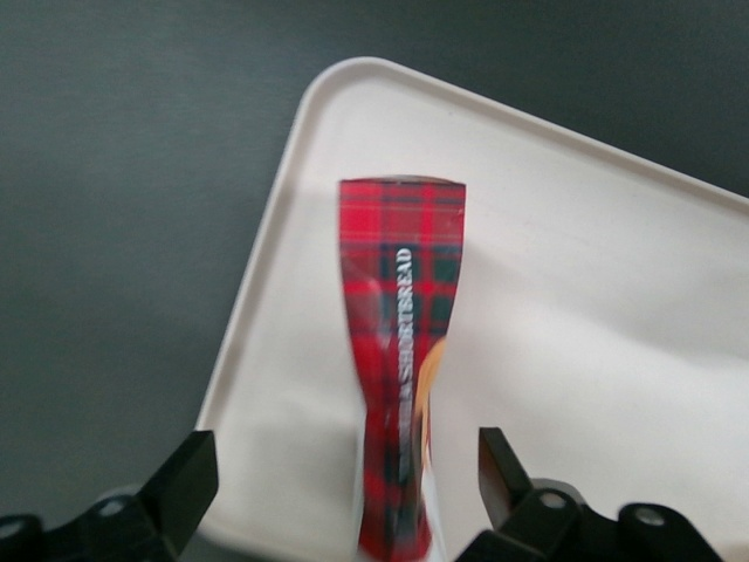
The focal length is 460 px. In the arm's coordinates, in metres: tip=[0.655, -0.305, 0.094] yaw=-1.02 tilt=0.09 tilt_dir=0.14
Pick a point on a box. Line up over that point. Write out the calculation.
Box: pixel (400, 305)
Going straight down, the gripper lands at: (348, 370)
Offset right in the image ≈ 0.019 m
Offset up in the image ≈ 0.050 m
Image right, in the arm's axes = (cos(yaw), sin(yaw)) = (cos(-1.02), sin(-1.02)) = (0.523, -0.852)
Image up, in the arm's axes = (-sin(yaw), cos(yaw)) = (0.852, 0.523)
Move = offset right * image right + offset up * image up = 0.019 * (0.523, -0.852) + 0.050 * (0.852, 0.523) = (0.053, 0.010) m
New position = tip + move = (0.655, -0.305) + (0.053, 0.010) = (0.708, -0.295) m
Length of the move = sqrt(0.053^2 + 0.010^2) = 0.054 m
Lined up before moving (within 0.02 m)? 0.054 >= 0.02, so no
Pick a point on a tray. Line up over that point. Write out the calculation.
Tray: pixel (585, 293)
Going straight down, the gripper lands at: (348, 370)
Offset right in the image ≈ 0.129 m
Offset up in the image ≈ 0.042 m
Image right, in the arm's axes = (cos(yaw), sin(yaw)) = (cos(-1.02), sin(-1.02)) = (0.523, -0.852)
Image up, in the arm's axes = (-sin(yaw), cos(yaw)) = (0.852, 0.523)
Move = offset right * image right + offset up * image up = 0.129 * (0.523, -0.852) + 0.042 * (0.852, 0.523) = (0.103, -0.088) m
New position = tip + move = (0.655, -0.305) + (0.103, -0.088) = (0.758, -0.393) m
Length of the move = sqrt(0.103^2 + (-0.088)^2) = 0.135 m
Lined up before moving (within 0.02 m)? 0.135 >= 0.02, so no
